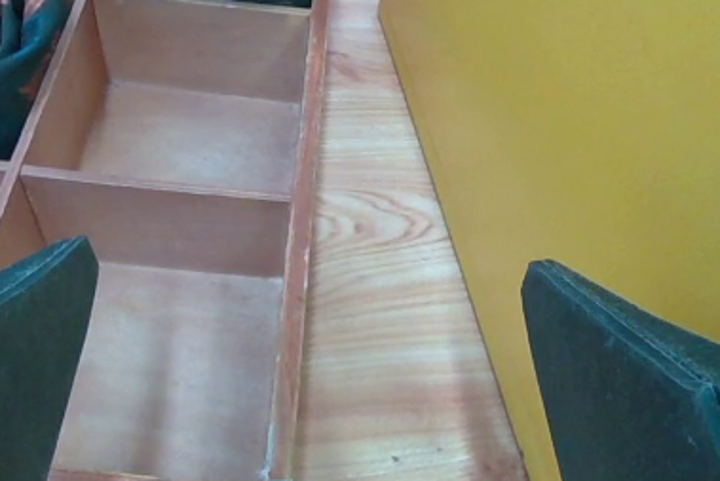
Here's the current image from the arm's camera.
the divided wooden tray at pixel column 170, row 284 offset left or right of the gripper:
4.8 centimetres to the left
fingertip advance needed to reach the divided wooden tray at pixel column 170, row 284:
4.9 centimetres
